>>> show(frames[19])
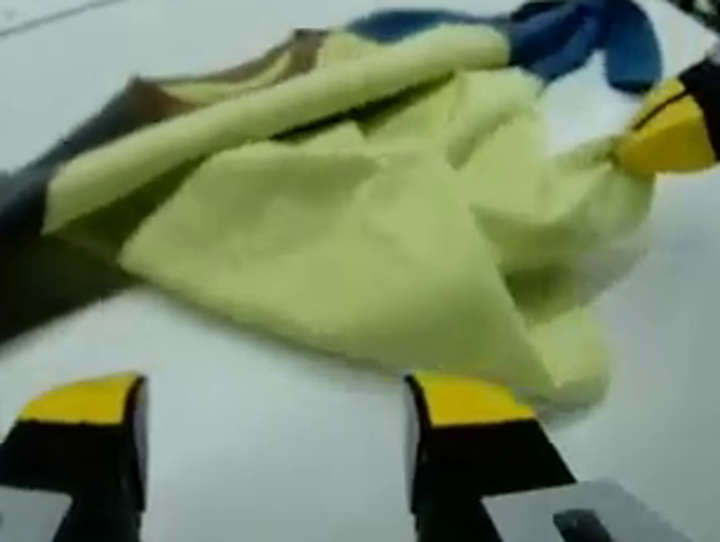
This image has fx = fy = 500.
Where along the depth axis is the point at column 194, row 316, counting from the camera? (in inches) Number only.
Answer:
7.5
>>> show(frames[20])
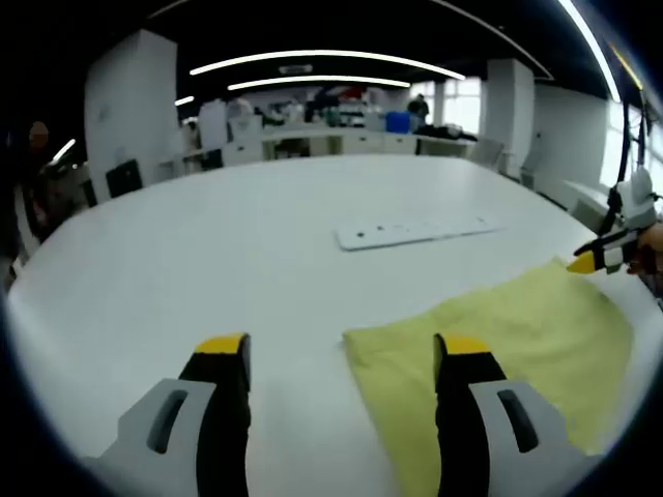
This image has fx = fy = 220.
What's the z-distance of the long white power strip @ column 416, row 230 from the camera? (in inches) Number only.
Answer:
12.1
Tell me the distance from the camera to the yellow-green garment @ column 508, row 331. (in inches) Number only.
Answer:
5.7
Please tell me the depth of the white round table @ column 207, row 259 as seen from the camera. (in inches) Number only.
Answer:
9.8
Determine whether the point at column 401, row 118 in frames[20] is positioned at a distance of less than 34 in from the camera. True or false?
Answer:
false
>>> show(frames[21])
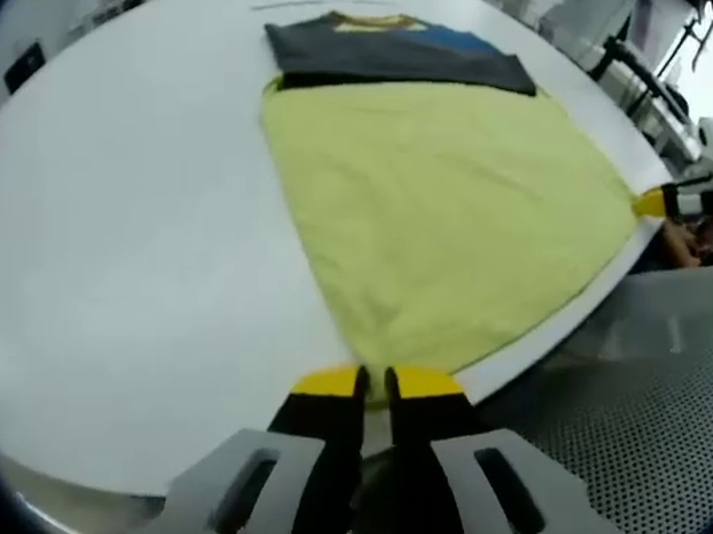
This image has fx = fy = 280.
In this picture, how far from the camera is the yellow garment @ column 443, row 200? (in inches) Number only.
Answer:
6.4
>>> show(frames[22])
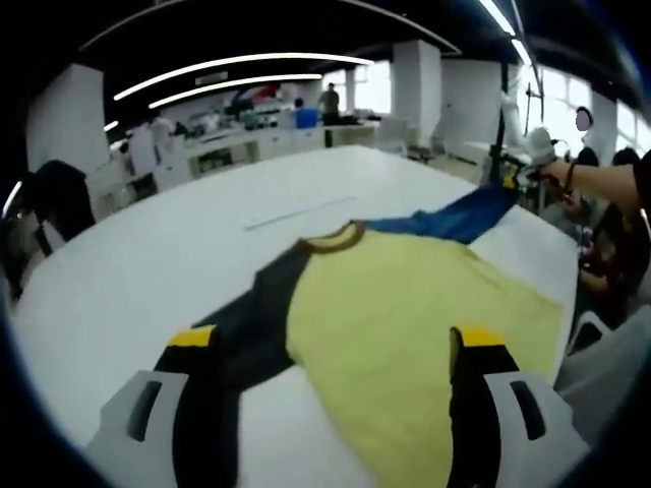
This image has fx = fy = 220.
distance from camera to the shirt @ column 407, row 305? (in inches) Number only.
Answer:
10.1
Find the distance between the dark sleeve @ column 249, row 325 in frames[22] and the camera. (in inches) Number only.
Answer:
9.3
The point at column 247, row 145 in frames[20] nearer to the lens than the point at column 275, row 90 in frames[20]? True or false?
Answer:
true
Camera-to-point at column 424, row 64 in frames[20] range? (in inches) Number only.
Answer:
147.0
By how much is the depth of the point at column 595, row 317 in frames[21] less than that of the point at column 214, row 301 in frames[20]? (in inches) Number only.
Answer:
1.8
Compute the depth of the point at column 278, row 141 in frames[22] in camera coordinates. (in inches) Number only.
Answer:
84.1
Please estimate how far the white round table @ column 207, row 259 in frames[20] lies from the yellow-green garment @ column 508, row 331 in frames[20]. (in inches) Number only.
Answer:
13.7
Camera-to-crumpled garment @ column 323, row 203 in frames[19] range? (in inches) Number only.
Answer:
7.8
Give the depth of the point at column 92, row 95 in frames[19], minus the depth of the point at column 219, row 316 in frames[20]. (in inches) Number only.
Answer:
3.2
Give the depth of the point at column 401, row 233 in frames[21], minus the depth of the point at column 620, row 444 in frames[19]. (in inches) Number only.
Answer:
-1.2
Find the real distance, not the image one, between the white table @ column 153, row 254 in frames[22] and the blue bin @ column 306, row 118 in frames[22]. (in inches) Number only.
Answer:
99.3
